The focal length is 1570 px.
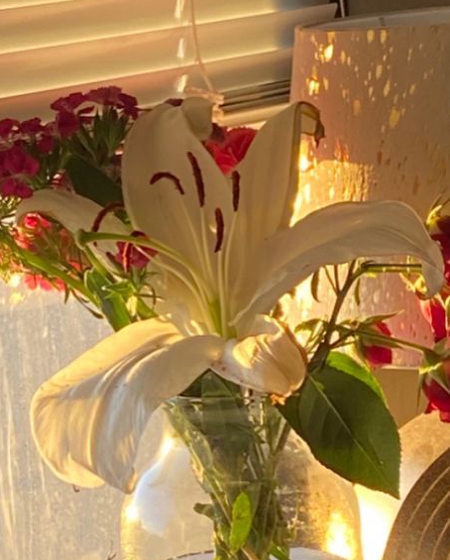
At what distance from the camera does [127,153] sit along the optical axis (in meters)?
0.99

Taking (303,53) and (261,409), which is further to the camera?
(303,53)

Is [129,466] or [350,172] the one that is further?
[350,172]

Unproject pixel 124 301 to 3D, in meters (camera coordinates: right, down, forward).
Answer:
(-0.07, 0.01, 1.04)

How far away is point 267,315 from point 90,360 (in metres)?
0.12

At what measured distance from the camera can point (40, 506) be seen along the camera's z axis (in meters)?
1.32

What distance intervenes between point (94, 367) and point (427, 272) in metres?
0.22

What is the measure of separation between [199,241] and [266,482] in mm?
161

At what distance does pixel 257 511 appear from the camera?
100 centimetres

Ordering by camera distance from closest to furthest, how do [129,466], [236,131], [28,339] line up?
[129,466]
[236,131]
[28,339]

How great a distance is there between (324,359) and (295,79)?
302 millimetres

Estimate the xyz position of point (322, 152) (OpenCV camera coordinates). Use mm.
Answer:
(74, -97, 1194)

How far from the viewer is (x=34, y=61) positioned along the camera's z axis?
1.21 meters

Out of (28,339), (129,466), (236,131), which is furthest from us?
(28,339)

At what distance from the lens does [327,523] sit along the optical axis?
1.05m

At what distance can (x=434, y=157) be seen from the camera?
114cm

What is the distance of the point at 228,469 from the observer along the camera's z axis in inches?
39.4

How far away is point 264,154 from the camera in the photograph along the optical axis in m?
1.02

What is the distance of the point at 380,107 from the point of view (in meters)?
1.15

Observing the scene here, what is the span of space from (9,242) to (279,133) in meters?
0.19

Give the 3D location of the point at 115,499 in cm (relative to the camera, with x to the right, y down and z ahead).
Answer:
(-10, 20, 140)

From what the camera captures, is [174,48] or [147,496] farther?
[174,48]

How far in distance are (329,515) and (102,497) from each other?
0.38m
